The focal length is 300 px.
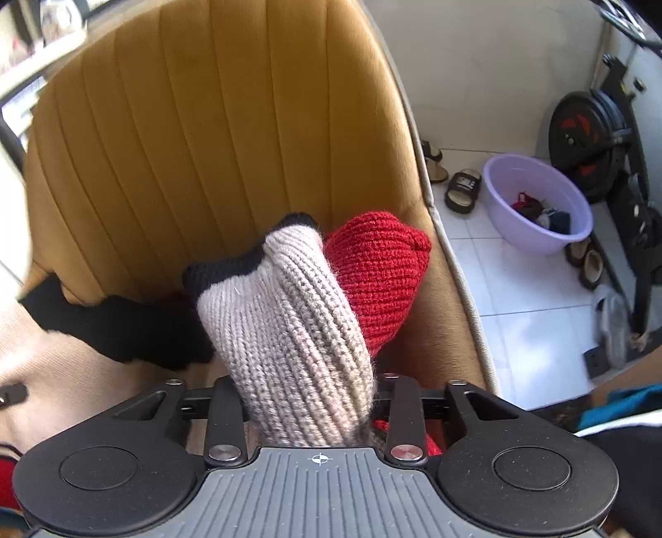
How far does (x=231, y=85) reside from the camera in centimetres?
18.3

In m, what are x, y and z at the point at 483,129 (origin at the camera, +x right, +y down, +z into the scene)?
(0.760, -0.726, 1.141)

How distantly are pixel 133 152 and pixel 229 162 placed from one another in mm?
93

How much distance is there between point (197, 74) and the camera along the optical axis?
175mm

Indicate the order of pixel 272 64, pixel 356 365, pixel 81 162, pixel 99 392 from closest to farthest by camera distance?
pixel 356 365
pixel 272 64
pixel 81 162
pixel 99 392

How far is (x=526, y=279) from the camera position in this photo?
2.793 ft

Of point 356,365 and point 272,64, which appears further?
point 272,64

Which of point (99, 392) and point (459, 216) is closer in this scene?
point (99, 392)

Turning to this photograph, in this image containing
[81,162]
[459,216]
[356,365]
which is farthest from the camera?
[459,216]

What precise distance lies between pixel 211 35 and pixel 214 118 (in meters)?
0.069

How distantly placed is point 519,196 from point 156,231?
49.49 inches

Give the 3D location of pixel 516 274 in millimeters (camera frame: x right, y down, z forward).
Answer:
(650, -42, 868)

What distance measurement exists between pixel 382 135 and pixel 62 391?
0.393 metres

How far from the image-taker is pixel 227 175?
236 millimetres

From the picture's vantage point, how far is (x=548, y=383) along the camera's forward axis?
0.665 m

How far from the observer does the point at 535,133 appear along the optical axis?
1079 mm

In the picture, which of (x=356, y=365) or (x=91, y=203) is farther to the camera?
(x=91, y=203)

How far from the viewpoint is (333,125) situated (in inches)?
7.73

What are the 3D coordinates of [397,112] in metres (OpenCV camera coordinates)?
(0.053, -0.117, 0.178)

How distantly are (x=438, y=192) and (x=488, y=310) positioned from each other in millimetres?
508

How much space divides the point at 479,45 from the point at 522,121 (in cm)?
43.2

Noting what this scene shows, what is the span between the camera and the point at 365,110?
0.181 meters

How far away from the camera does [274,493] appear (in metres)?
0.045
